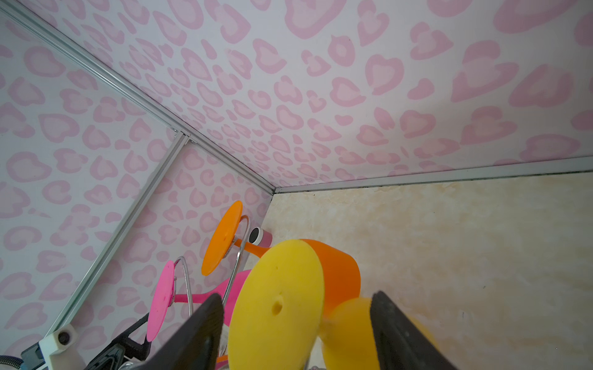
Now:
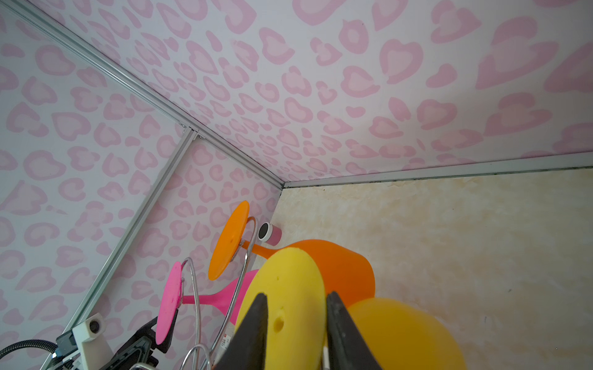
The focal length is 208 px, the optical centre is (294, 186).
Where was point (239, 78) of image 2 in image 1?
[232, 85]
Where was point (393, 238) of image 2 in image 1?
[379, 240]
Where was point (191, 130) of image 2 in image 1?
[182, 135]
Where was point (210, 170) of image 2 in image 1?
[201, 174]
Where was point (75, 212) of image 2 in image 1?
[60, 215]
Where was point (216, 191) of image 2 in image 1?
[207, 195]
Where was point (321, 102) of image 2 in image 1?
[312, 110]
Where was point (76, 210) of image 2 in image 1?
[60, 214]
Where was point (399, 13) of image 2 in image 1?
[382, 32]
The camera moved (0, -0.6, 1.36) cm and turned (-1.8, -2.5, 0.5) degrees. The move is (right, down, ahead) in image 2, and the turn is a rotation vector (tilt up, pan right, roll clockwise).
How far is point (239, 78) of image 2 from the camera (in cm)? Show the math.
Same point in image 1: (232, 85)
Lens distortion: small, but non-square pixels can throw off triangulation
Depth by eye: about 45.9 cm
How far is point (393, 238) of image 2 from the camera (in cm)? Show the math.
Same point in image 1: (379, 240)
Lens distortion: small
Without the rotation = (379, 240) rotated by (1.8, 2.5, -0.5) degrees = (390, 233)
Disparity in y = 233 - 238 = -5 px, too small to triangulate
Depth by eye: about 42.4 cm
